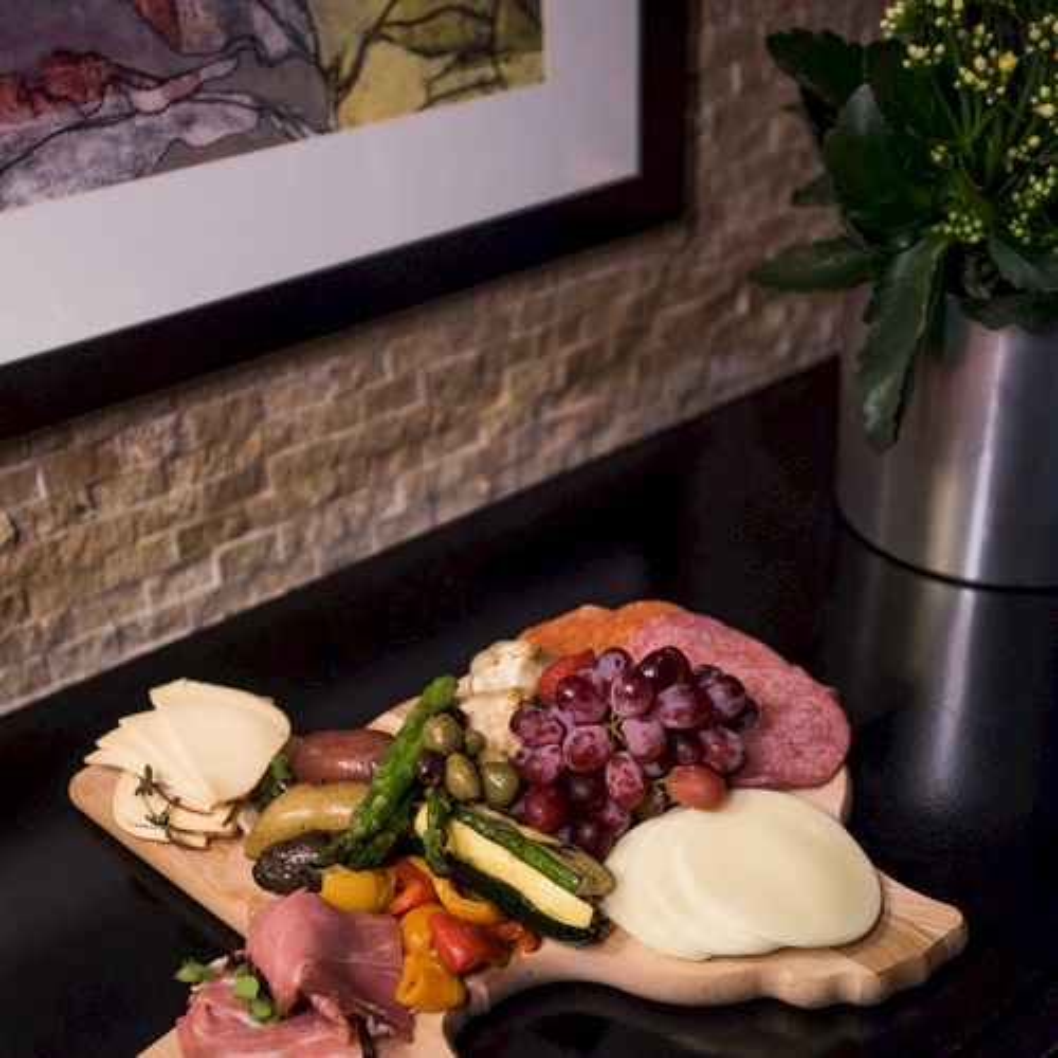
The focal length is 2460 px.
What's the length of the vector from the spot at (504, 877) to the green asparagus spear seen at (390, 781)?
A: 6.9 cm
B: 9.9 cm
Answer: A
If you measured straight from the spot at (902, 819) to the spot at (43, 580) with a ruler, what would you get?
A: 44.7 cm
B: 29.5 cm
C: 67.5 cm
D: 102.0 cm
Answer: A
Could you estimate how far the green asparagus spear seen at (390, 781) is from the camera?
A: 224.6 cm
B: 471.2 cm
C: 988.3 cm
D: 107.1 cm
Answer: D
